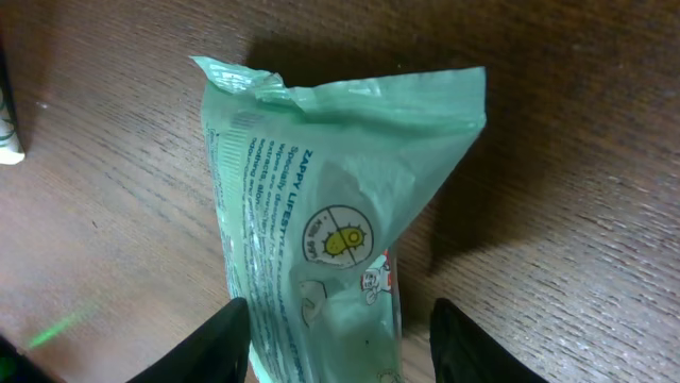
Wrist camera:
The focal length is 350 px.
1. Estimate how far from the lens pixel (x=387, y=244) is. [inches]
3.0
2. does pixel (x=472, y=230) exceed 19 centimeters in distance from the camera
no
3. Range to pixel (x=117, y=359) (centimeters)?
25.0
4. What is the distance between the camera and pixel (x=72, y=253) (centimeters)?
21.7
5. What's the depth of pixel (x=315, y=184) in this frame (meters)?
0.074
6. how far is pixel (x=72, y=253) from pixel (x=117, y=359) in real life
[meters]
0.089
